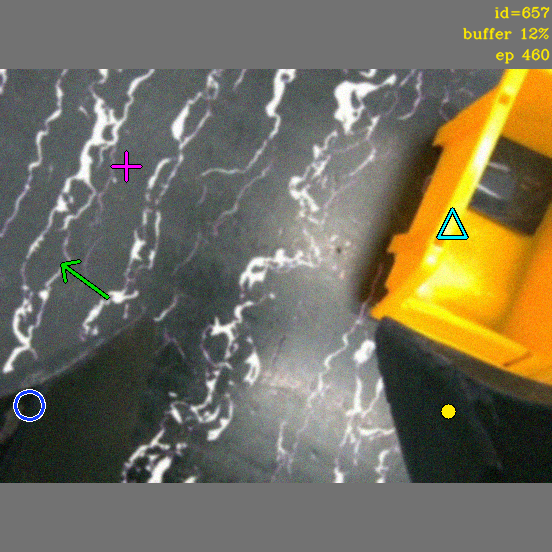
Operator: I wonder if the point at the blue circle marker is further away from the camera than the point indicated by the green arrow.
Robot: No.
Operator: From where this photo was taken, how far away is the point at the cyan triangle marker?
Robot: 217 millimetres from the camera.
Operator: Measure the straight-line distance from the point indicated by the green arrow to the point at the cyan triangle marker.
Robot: They're about 273 millimetres apart.
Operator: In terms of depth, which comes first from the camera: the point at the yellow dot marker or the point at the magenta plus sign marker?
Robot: The nearer one is the point at the yellow dot marker.
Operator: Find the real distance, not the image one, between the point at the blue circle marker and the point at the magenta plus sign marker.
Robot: Approximately 244 millimetres.
